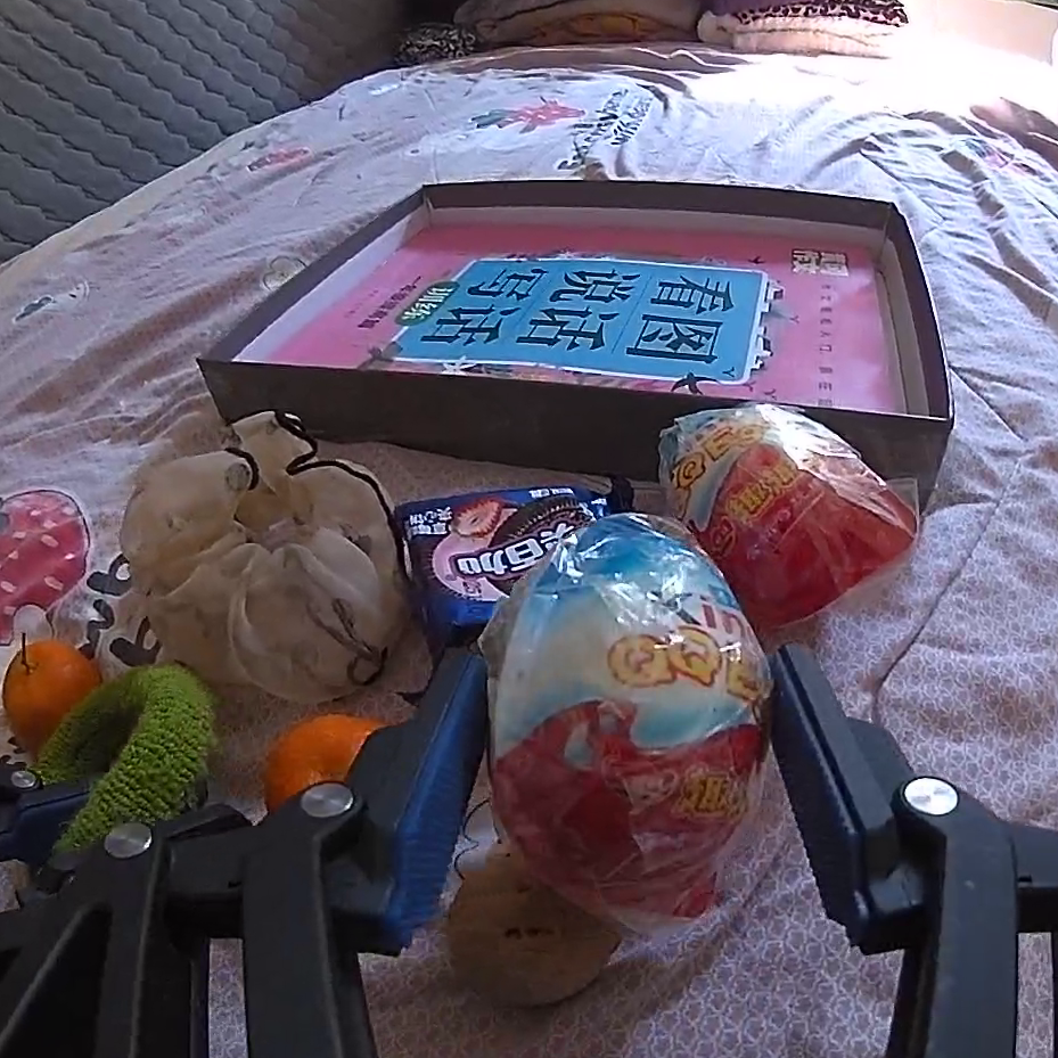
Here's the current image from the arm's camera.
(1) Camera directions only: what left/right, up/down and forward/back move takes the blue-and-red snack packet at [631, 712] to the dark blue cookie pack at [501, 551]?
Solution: 3.3 cm to the left, 1.5 cm up, 8.0 cm forward.
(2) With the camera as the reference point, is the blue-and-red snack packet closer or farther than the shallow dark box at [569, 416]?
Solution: Closer.
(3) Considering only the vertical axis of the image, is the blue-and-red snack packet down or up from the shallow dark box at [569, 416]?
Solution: Down.
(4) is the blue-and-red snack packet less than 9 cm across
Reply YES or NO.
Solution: YES.
